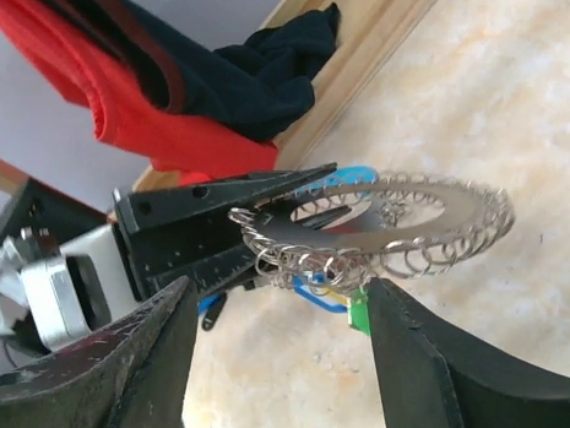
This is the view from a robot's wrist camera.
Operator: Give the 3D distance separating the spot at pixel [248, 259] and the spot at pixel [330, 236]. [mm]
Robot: 61 mm
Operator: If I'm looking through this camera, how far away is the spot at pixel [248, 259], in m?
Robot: 0.280 m
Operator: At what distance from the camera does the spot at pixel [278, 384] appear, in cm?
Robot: 43.4 cm
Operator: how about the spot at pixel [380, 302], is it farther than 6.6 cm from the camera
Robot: yep
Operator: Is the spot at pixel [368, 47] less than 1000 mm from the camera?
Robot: yep
